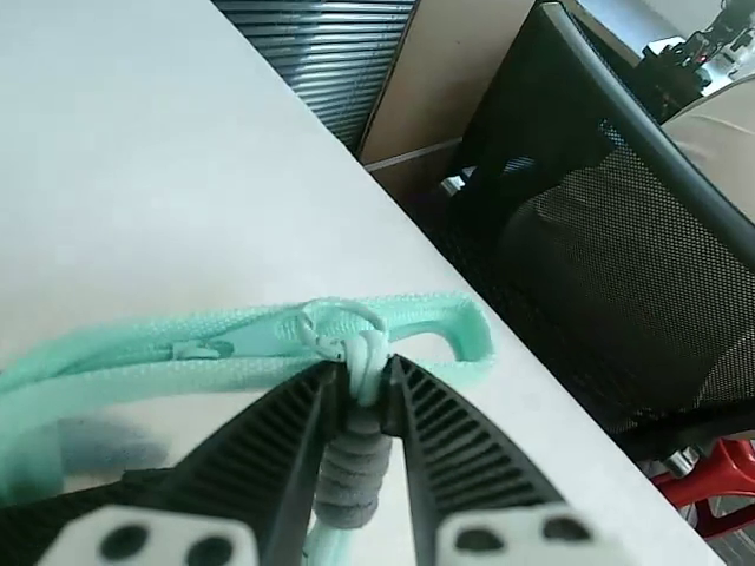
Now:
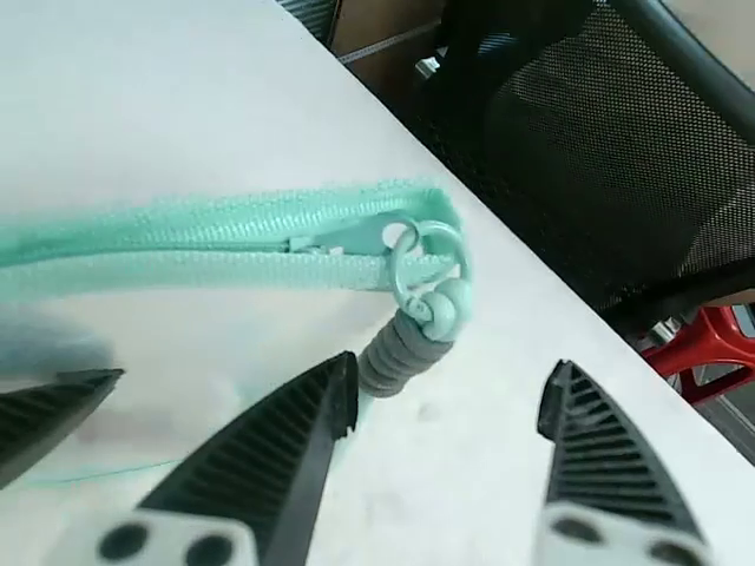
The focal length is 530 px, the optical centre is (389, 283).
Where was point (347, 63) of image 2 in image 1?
[374, 171]
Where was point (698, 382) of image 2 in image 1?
[715, 513]
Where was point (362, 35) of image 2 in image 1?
[391, 147]
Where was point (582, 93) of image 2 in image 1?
[600, 222]
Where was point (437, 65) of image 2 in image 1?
[462, 183]
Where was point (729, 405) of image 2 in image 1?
[746, 540]
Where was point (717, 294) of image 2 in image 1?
[735, 429]
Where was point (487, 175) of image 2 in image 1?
[505, 287]
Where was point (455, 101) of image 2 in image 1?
[477, 217]
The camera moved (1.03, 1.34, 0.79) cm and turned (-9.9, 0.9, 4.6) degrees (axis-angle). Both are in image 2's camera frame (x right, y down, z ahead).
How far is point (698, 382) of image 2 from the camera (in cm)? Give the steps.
Same point in image 1: (715, 513)
Lens distortion: small
Corrected for the turn = (715, 513) rotated by (9.9, -0.9, -4.6) degrees = (700, 385)
Disparity in y = 385 − 382 = 3 px, too small to triangulate
Depth ≈ 131.5 cm
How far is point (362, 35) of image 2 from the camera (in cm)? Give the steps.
Same point in image 1: (391, 147)
Lens distortion: small
Corrected for the turn = (391, 147) rotated by (9.9, -0.9, -4.6) degrees = (367, 44)
Disparity in y = 44 − 35 = 9 px, too small to triangulate
Depth ≈ 119.0 cm
